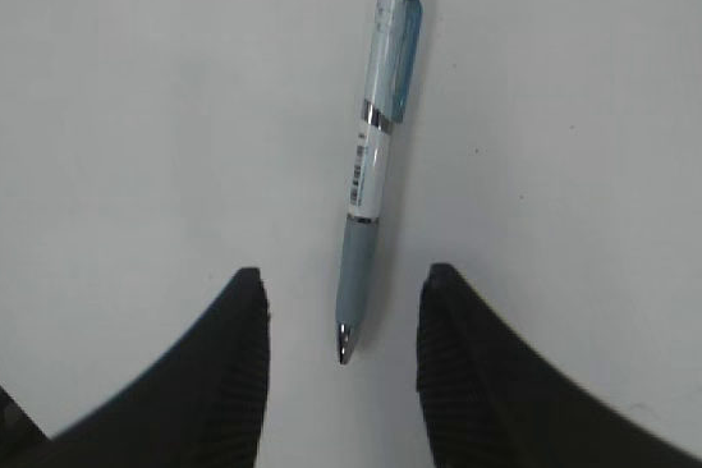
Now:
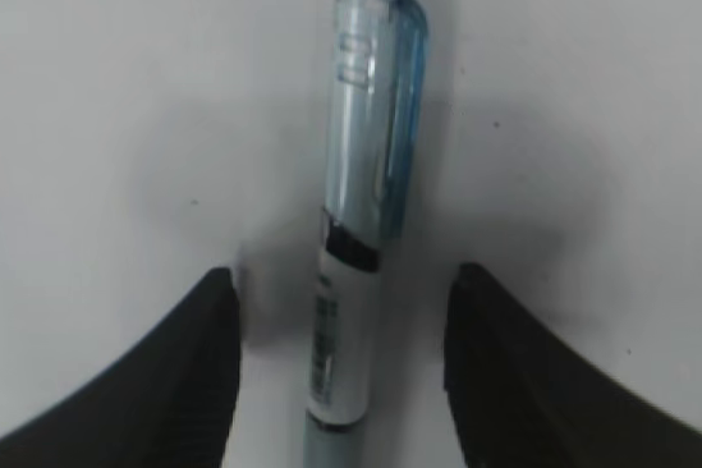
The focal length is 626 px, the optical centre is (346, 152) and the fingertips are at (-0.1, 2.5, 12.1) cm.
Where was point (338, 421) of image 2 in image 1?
[364, 215]
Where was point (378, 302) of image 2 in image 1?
[389, 152]
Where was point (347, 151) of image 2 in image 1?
[378, 65]
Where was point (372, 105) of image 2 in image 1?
[392, 43]
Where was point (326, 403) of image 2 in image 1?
[358, 205]
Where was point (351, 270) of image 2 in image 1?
[376, 129]
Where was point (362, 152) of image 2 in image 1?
[386, 66]
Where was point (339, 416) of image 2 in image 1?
[365, 213]
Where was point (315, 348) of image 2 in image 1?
[354, 174]
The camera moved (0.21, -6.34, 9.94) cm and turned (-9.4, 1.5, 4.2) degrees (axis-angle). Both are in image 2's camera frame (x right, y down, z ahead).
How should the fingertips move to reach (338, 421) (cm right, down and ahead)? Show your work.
Same point in image 1: (364, 215)
Lens distortion: small
With the camera's turn undone = (364, 215) rotated by (9.4, -1.5, -4.2) degrees = (348, 111)
Disparity in y = 111 - 421 = -310 px
Pixels from centre = 111 - 152 = -41 px
Depth = (focal length * move down - pixels from centre * move ahead) / disparity = (626 * (-6.34) - (-41) * 9.94) / (-310) = (-3968.84 - (-407.54)) / (-310) = -3561.3 / (-310) = 11.5 cm
Right of the camera = (x - centre x) * depth / focal length = (338 - 346) * 11.5 / 626 = -0.1 cm
Down from the camera = (y - centre y) * depth / focal length = (421 - 152) * 11.5 / 626 = 4.9 cm
From the fingertips = (right, down, depth) - fingertips = (-0.1, 4.9, 11.5) - (-0.1, 2.5, 12.1) = (0.0, 2.4, -0.6) cm
If I closed now, would that point be between the fingertips? no
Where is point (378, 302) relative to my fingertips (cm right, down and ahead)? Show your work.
Same point in image 1: (389, 152)
Lens distortion: small
With the camera's turn undone = (389, 152) rotated by (9.4, -1.5, -4.2) degrees = (369, 46)
Disparity in y = 46 - 302 = -256 px
Pixels from centre = 46 - 152 = -106 px
Depth = (focal length * move down - pixels from centre * move ahead) / disparity = (626 * (-6.34) - (-106) * 9.94) / (-256) = (-3968.84 - (-1053.64)) / (-256) = -2915.2 / (-256) = 11.4 cm
Right of the camera = (x - centre x) * depth / focal length = (378 - 346) * 11.4 / 626 = 0.6 cm
Down from the camera = (y - centre y) * depth / focal length = (302 - 152) * 11.4 / 626 = 2.7 cm
From the fingertips = (right, down, depth) - fingertips = (0.6, 2.7, 11.4) - (-0.1, 2.5, 12.1) = (0.7, 0.2, -0.7) cm
If I closed now, would that point be between the fingertips? yes
